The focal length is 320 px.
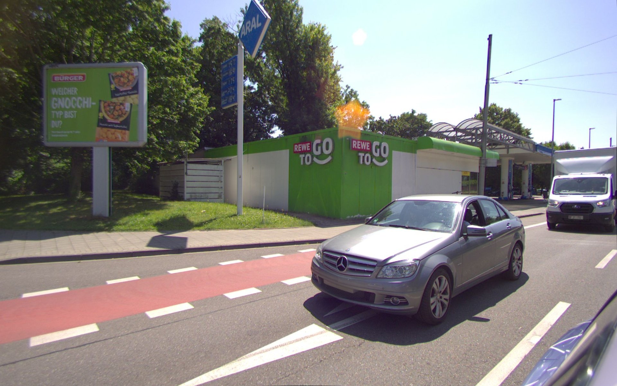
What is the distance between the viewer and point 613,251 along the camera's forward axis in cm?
763

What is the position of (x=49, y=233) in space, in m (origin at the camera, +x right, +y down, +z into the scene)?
(-7.36, 1.23, 9.19)

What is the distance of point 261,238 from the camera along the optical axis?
352 inches

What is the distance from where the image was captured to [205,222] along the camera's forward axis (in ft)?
35.8

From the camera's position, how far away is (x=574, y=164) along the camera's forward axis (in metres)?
13.9

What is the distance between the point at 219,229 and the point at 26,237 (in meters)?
5.12

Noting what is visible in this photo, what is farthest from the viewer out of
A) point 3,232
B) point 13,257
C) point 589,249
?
point 3,232

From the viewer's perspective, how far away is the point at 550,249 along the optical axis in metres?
7.95

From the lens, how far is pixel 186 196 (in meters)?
16.5

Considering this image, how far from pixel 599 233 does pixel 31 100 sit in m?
24.3

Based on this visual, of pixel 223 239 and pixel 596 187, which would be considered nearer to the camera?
pixel 223 239

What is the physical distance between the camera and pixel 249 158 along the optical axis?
742 inches

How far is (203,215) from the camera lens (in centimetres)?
1183

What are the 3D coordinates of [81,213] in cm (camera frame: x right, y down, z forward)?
(-832, 87, 1190)

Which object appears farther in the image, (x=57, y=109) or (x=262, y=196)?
(x=262, y=196)

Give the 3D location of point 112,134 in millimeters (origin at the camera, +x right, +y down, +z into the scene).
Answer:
(-6825, -1875, 11356)

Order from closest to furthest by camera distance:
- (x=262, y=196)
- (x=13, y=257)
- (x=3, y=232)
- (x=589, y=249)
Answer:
1. (x=13, y=257)
2. (x=589, y=249)
3. (x=3, y=232)
4. (x=262, y=196)

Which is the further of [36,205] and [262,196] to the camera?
[262,196]

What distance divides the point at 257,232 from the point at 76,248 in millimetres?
4570

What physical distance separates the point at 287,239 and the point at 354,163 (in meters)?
6.07

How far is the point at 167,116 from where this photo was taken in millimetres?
15809

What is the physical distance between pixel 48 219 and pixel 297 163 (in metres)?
9.81

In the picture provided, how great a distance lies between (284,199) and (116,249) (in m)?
9.49
